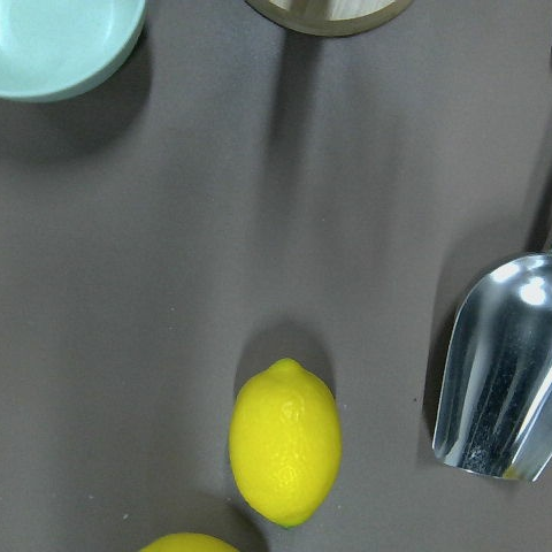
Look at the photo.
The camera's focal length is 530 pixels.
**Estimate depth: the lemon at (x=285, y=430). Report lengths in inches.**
11.0 in

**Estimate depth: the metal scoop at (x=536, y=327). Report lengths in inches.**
12.6 in

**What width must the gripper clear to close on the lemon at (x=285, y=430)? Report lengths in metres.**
0.061 m

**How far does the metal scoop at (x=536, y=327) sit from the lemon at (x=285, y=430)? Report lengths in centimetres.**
16.4 cm

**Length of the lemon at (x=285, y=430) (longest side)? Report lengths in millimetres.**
90 mm

